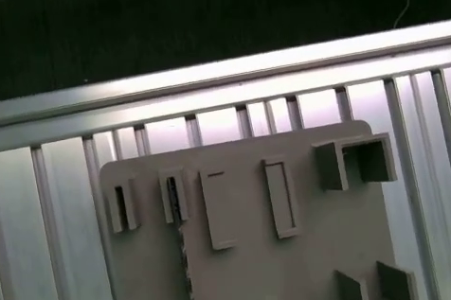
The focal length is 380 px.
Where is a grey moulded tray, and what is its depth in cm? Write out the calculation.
Position in the image: (274, 220)
Endpoints: (115, 296), (392, 249)
Apparent size = √((392 − 115)² + (296 − 249)²) = 281 px
True size ≈ 21.2 cm
Distance from the camera = focal length × true size / apparent size = 380 × 21.2 / 281 = 28.7 cm
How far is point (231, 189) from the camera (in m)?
0.278
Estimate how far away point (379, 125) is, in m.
0.292
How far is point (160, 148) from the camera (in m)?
0.283
